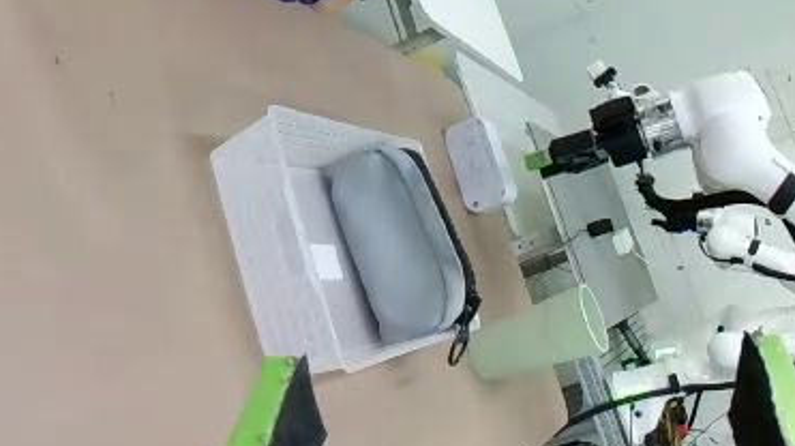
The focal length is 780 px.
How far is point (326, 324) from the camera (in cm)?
54.3
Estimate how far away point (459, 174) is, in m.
1.137
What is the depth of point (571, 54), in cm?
369.1
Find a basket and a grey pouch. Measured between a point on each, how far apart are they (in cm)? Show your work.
Basket: at (303, 286), depth: about 55.6 cm
Grey pouch: at (408, 254), depth: about 69.6 cm
Gap in the image plane: about 6.7 cm
Depth gap = 69.6 - 55.6 = 14.0 cm
Distance = sqrt(gap in the image plane^2 + depth gap^2) = sqrt(6.7^2 + 14.0^2) = 15.5 cm
